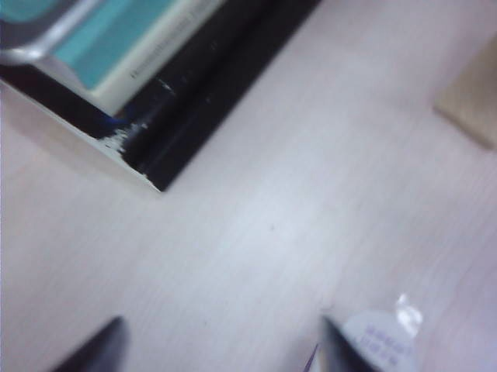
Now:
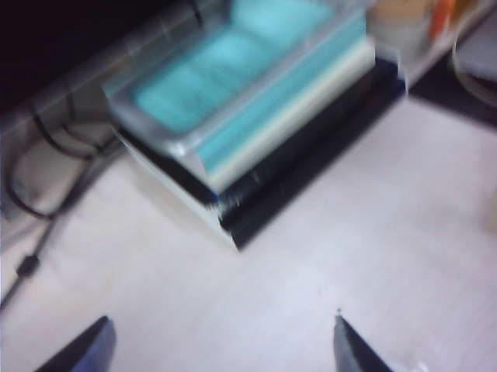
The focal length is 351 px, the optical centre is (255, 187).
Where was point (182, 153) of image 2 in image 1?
[34, 53]
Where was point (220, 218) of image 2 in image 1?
[120, 150]
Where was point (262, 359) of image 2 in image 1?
[207, 327]
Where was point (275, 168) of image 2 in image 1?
[192, 69]
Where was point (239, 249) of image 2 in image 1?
[162, 188]
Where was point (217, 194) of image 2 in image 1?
[111, 114]
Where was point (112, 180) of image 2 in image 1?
out of view
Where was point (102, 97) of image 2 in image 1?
out of view
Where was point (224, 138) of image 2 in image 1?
[100, 25]
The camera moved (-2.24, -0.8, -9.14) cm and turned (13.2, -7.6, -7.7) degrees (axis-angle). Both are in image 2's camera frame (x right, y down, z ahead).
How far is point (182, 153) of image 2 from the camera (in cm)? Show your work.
In image 1: (34, 53)
Lens distortion: small
With the camera's turn undone = (34, 53) rotated by (-13.2, 7.6, 7.7) degrees = (117, 124)
Shift in x = 117 − 182 = -65 px
Pixels from centre = 117 − 255 = -138 px
Depth = (focal length × move right − pixels from centre × move ahead) ÷ shift = (351 × (-2.24) − (-138) × (-9.14)) ÷ (-65) = (-786.24 − 1261.32) ÷ (-65) = -2047.56 ÷ (-65) = 31.5 cm
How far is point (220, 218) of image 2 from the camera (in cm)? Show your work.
In image 1: (120, 150)
Lens distortion: small
With the camera's turn undone = (120, 150) rotated by (-13.2, 7.6, 7.7) degrees = (172, 217)
Shift in x = 172 − 220 = -48 px
Pixels from centre = 172 − 255 = -83 px
Depth = (focal length × move right − pixels from centre × move ahead) ÷ shift = (351 × (-2.24) − (-83) × (-9.14)) ÷ (-48) = (-786.24 − 758.62) ÷ (-48) = -1544.86 ÷ (-48) = 32.2 cm
